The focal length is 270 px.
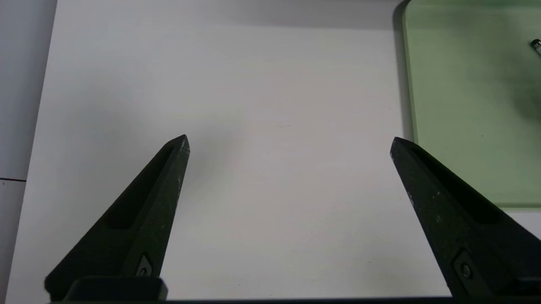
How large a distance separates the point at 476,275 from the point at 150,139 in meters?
0.300

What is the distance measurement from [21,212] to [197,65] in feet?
0.799

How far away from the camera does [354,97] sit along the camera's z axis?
0.321 meters

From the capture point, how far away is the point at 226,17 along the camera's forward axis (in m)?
0.336

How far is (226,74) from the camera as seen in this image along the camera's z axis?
32.1 cm

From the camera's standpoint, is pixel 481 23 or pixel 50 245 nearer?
pixel 50 245

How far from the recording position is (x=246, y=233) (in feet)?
0.936

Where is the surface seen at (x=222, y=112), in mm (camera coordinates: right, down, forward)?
(-54, -48, 311)

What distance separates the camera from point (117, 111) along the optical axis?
1.005ft

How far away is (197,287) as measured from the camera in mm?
273

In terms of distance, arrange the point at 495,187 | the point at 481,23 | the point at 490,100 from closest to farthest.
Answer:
the point at 495,187 → the point at 490,100 → the point at 481,23

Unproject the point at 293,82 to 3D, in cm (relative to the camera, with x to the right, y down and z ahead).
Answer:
(2.8, -8.5, 32.2)

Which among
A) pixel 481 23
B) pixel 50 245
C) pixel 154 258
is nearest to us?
pixel 154 258

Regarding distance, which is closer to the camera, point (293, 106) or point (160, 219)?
point (160, 219)

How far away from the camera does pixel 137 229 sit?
70mm

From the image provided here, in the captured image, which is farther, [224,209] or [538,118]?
[538,118]

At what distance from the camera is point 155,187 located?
8.5 cm

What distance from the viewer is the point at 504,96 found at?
0.329 meters

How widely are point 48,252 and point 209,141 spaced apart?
197 millimetres

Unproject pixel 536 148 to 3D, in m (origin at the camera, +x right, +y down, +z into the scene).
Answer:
(0.312, -0.006, 0.317)

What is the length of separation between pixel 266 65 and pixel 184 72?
9.7 centimetres

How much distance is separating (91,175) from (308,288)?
0.259 metres
